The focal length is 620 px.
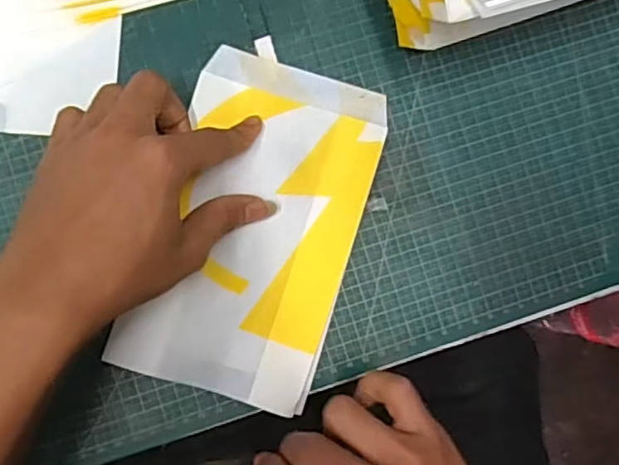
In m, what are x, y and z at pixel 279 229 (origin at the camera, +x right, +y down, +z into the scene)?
(-0.018, -0.002, 0.360)

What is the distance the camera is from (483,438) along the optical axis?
49.4 cm

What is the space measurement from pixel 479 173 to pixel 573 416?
0.860 metres

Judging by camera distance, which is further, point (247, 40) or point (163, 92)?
point (247, 40)

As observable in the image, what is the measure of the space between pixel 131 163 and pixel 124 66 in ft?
0.350

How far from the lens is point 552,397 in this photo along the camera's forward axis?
3.485ft

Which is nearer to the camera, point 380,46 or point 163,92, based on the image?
point 163,92

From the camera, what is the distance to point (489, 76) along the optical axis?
378mm

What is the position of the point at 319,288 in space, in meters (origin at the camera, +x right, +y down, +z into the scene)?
(0.006, 0.033, 0.359)

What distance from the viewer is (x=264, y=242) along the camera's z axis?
360mm

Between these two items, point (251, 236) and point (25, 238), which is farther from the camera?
point (251, 236)

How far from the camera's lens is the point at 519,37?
381mm

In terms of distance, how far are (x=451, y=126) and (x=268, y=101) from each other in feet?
0.367

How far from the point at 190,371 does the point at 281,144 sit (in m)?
0.141

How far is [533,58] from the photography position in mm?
381

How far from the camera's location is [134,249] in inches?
10.86

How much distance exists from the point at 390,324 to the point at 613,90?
20.3 centimetres

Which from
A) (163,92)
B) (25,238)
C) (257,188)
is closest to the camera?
(25,238)

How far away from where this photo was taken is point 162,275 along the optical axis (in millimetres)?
294

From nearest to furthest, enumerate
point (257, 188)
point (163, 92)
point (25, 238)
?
1. point (25, 238)
2. point (163, 92)
3. point (257, 188)

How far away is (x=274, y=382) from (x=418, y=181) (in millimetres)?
146

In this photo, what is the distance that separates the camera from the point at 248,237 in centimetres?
35.9

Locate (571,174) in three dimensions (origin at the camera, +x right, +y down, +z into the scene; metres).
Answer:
(0.160, -0.035, 0.379)
